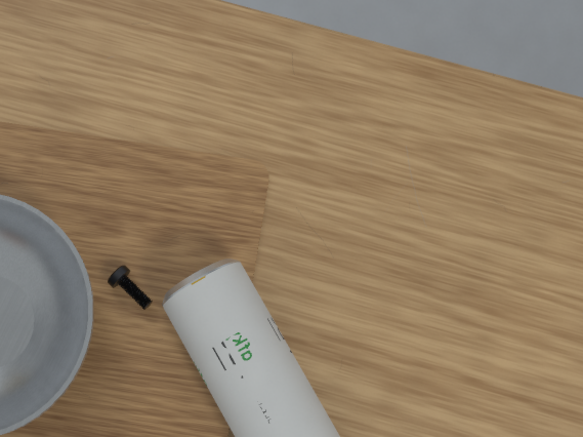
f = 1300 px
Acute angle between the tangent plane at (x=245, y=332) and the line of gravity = 73°
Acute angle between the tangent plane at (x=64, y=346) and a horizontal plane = 38°
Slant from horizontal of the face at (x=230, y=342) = 5°
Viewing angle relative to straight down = 10°
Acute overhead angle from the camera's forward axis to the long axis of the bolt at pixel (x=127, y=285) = 49°
